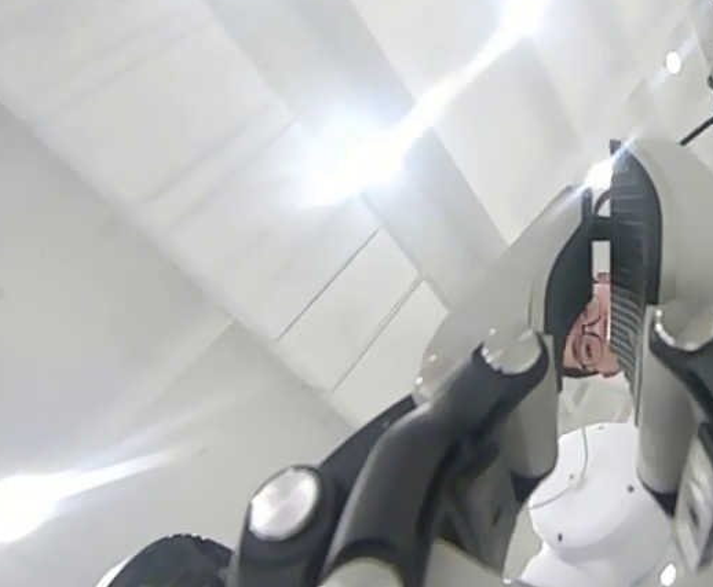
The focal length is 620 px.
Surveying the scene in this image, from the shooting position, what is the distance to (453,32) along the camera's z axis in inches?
155.47

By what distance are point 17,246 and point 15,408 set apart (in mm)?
688

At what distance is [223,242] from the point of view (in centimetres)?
339.9

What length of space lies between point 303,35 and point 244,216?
1.11 meters

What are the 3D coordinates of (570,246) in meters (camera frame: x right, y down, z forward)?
(0.036, -0.007, 0.102)

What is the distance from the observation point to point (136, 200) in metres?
3.22

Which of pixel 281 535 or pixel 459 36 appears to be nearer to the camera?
pixel 281 535

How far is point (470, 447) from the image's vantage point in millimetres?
82

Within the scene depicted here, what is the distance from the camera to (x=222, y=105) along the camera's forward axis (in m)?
3.26

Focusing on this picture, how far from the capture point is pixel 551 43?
429.3 centimetres

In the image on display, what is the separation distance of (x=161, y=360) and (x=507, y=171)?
7.506 feet

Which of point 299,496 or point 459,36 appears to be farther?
point 459,36

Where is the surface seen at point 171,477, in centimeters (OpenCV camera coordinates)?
(-77.5, 83.5, 373.3)

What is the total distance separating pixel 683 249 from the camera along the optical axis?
87 mm

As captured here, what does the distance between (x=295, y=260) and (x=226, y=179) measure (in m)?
0.53

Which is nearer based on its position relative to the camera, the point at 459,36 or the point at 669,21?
the point at 459,36

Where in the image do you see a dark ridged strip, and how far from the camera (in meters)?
(635,250), 0.097 meters

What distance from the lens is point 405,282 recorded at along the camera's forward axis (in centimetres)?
385.1
